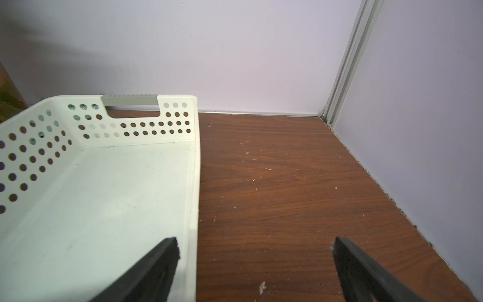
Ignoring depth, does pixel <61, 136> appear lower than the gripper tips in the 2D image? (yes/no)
no

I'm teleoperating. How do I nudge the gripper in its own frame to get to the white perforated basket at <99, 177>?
22.8 centimetres left, 5.8 centimetres down and 14.8 centimetres forward

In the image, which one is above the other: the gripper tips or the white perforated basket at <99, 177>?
the white perforated basket at <99, 177>

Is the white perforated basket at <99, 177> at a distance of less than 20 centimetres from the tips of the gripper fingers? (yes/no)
no

